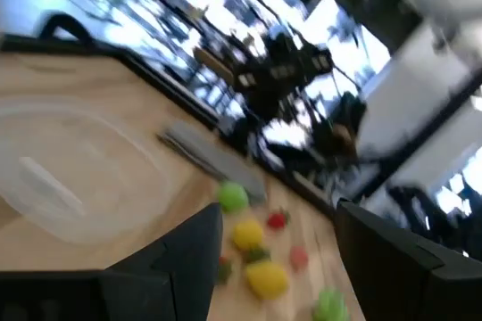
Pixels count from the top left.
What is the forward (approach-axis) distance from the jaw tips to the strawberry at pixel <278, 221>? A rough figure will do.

37 cm in the pointing direction.

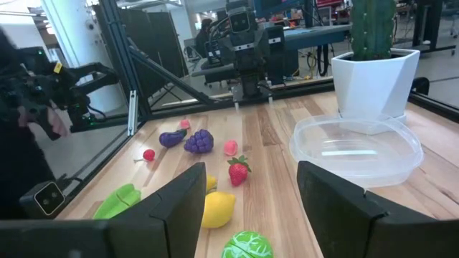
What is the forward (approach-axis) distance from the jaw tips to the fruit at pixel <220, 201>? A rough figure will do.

15 cm in the pointing direction.

